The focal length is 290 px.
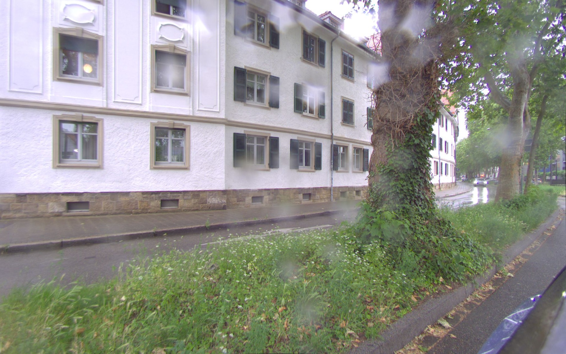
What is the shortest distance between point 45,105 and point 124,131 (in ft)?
8.30

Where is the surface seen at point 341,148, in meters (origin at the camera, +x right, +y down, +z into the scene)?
(4.02, -1.54, 18.83)

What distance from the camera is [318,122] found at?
16.9 metres

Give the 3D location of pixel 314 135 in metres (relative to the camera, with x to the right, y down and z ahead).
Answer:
(2.01, -2.09, 16.61)

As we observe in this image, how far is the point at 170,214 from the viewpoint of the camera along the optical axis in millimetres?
11108

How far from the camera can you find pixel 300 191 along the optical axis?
15.8 m

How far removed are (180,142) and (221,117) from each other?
2.03m

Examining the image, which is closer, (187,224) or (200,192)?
(187,224)

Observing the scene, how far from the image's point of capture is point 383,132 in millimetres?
5024

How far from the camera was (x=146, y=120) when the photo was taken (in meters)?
11.6

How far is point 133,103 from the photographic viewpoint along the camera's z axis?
11341mm

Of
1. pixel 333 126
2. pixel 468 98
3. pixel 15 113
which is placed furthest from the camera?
pixel 468 98

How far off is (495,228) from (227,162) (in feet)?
33.1

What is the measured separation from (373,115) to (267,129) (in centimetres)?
971

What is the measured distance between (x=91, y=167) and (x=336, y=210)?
1004 cm

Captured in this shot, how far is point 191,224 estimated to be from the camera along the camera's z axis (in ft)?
30.2

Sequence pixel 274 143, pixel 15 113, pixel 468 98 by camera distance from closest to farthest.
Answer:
pixel 15 113
pixel 274 143
pixel 468 98

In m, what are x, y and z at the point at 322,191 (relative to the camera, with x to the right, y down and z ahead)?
(2.53, 1.03, 17.09)

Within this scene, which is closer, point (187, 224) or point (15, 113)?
point (187, 224)

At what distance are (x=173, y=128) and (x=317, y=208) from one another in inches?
280

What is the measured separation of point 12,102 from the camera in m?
9.81

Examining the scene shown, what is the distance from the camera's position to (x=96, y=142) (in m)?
11.2

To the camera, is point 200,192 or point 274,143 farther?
point 274,143
